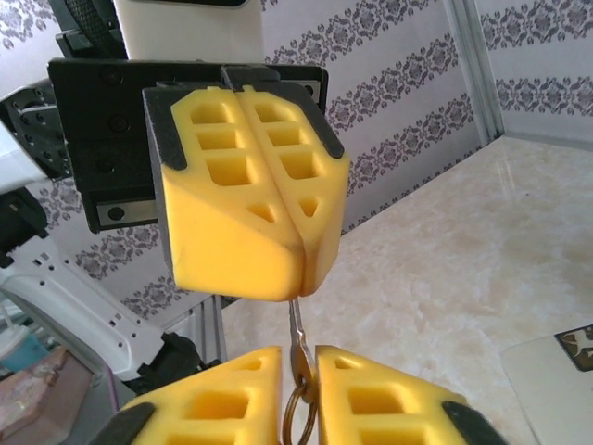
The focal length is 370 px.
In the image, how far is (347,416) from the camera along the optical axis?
0.060m

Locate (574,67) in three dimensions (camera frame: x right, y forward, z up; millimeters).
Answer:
(463, 600, 265)

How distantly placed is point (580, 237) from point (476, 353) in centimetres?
22.0

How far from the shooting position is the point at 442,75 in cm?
77.9

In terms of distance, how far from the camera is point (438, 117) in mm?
810

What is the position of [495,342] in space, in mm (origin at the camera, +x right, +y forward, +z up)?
(229, 416, -134)

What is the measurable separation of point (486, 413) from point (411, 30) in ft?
2.267

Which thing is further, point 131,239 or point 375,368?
point 131,239

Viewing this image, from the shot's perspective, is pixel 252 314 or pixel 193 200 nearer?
pixel 193 200

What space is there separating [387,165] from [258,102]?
0.748m

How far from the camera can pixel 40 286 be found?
38.9cm

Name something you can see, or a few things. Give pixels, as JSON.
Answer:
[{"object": "thin silvery key", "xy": [298, 345]}]

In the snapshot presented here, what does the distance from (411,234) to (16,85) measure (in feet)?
2.359

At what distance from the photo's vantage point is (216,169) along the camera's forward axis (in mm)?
91

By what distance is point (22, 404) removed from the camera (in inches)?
25.00

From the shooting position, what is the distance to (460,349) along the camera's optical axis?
1.411ft

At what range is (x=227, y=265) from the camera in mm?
87

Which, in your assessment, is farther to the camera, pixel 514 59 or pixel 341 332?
pixel 514 59
